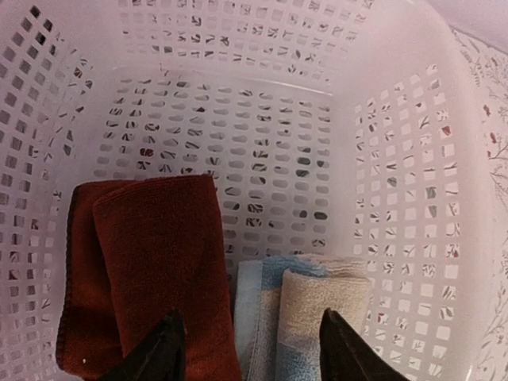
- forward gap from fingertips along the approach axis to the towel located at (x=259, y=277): 2.0 inches.
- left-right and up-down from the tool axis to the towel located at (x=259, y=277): Right 0.2 inches, down 1.0 inches.
